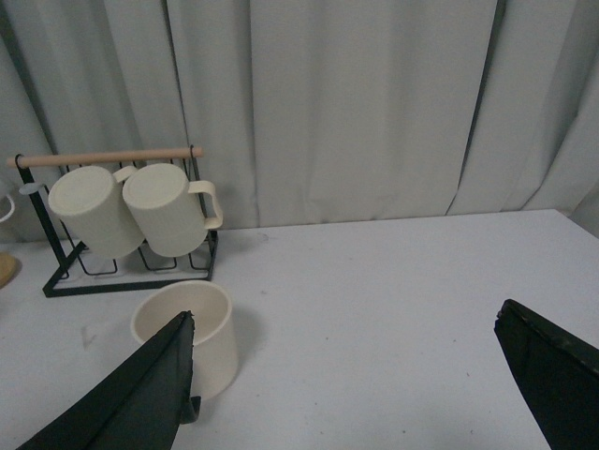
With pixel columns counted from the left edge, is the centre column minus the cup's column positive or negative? positive
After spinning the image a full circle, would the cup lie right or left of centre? left
